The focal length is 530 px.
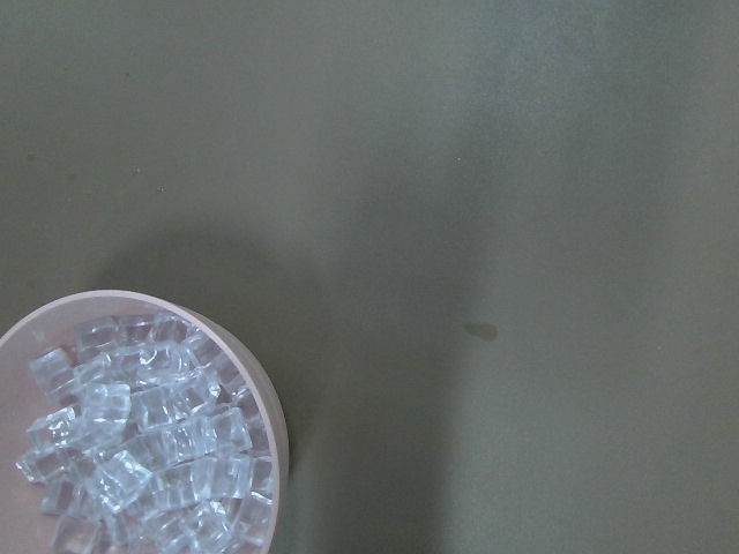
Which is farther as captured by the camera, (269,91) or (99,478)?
(269,91)

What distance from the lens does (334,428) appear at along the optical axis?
0.371 metres

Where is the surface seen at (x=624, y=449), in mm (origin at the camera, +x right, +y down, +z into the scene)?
(160, 110, 336)

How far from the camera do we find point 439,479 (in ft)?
1.171

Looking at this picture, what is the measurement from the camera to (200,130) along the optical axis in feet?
1.295

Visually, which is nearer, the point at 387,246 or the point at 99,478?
the point at 99,478

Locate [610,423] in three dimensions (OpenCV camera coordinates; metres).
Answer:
(0.152, 0.094, 0.338)

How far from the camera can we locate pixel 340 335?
37.2 centimetres

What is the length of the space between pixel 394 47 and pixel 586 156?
0.489 feet

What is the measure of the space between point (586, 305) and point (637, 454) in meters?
0.098

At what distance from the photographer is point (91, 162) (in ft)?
1.346

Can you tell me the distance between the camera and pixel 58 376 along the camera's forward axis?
337 millimetres

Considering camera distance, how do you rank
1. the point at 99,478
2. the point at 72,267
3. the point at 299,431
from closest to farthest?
the point at 99,478 → the point at 299,431 → the point at 72,267

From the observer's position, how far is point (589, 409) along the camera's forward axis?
34.1 centimetres

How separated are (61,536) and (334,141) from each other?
31.7 cm

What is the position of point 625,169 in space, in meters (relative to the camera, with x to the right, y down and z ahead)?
(0.162, -0.068, 0.341)

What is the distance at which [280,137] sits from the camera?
383mm

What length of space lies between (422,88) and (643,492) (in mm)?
299

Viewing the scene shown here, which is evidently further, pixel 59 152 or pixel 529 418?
pixel 59 152

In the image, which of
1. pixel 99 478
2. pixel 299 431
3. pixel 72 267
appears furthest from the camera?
pixel 72 267

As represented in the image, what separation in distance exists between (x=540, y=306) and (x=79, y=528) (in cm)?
33.1

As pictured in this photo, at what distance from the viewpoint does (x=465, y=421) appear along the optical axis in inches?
13.96

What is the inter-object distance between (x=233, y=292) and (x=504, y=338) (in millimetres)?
192
